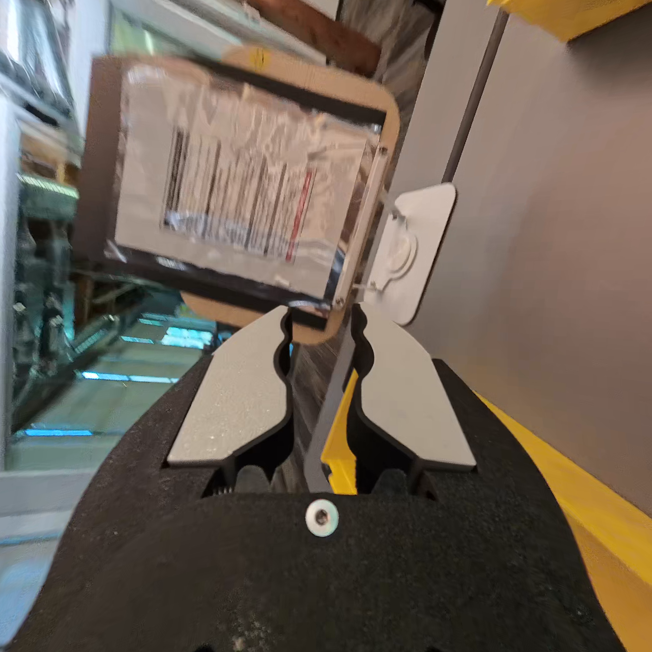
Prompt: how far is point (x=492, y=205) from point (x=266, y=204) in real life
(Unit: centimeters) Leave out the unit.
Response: 28.6

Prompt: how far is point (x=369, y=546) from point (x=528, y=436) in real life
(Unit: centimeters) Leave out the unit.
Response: 27.9

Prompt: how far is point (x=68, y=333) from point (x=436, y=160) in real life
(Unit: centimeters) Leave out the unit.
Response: 489.0

